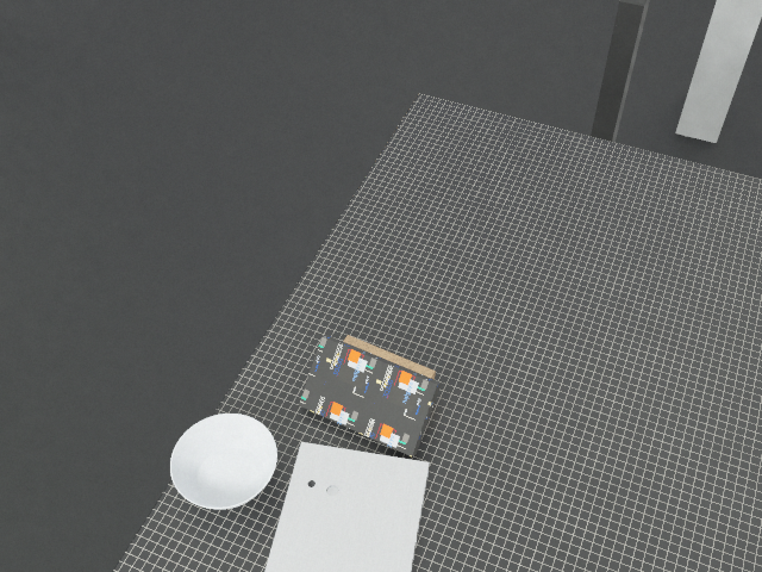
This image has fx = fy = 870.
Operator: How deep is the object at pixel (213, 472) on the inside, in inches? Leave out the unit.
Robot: 1.6
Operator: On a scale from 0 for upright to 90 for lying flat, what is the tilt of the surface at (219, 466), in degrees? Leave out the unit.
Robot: 90
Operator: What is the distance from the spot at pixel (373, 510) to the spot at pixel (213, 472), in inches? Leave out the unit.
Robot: 7.6
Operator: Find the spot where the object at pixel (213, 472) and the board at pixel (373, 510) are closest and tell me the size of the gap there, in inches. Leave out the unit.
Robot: 1.0
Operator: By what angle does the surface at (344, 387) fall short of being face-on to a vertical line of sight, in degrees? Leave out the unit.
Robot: 44
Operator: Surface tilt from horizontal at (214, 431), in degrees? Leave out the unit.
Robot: 64
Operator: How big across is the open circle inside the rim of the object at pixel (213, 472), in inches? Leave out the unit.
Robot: 4.6
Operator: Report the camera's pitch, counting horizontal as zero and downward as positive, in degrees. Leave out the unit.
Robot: 50
